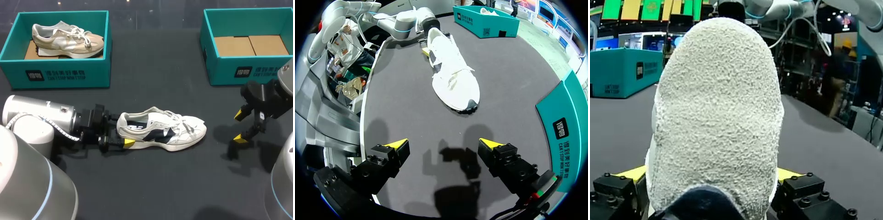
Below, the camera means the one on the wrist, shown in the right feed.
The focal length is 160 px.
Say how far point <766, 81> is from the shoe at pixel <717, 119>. Roughly 2.7 cm in a straight line.
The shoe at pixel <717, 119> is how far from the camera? 6.1 cm, roughly.
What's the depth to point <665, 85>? Looks like 6.2 cm.
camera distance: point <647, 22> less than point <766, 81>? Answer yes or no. No.
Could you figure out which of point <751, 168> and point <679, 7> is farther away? Point <679, 7> is the farther one.
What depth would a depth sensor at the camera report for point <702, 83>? Approximately 6.3 cm.
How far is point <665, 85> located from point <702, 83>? Around 1.6 cm.
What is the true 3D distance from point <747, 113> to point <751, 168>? roughly 2.3 cm
